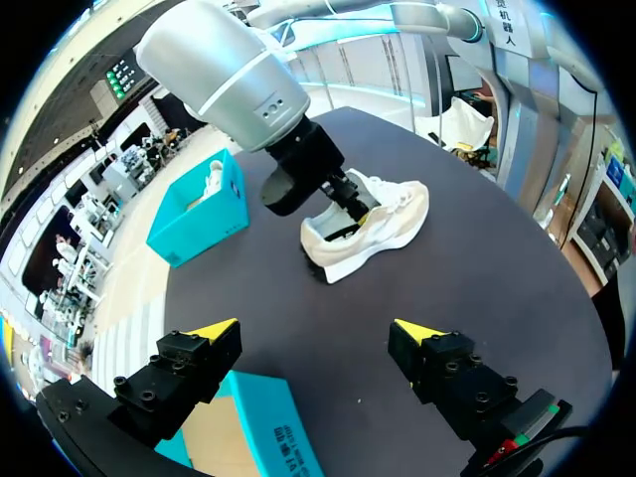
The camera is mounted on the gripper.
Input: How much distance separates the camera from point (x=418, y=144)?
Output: 57.9 centimetres
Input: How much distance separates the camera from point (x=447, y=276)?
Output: 31.8 centimetres
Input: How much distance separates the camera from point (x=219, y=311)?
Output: 41.8 centimetres
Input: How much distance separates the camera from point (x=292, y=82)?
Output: 16.0 centimetres
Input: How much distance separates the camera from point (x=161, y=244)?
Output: 48.6 centimetres
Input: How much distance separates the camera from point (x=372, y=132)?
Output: 70.3 centimetres
